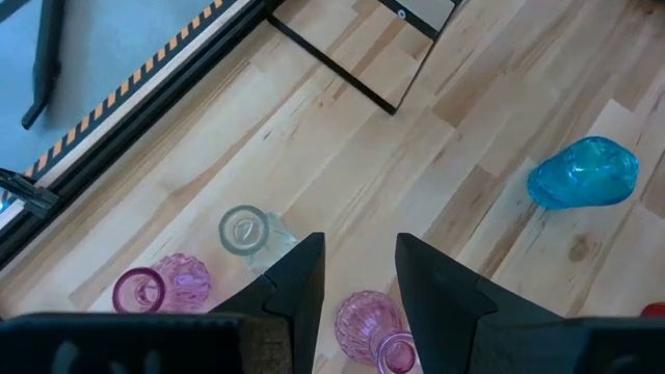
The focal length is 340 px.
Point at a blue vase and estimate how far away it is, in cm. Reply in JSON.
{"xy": [587, 177], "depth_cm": 32.2}
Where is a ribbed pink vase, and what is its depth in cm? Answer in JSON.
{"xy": [361, 326], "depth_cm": 30.4}
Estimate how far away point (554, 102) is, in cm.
43.1
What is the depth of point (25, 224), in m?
0.339
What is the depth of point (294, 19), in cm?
43.0
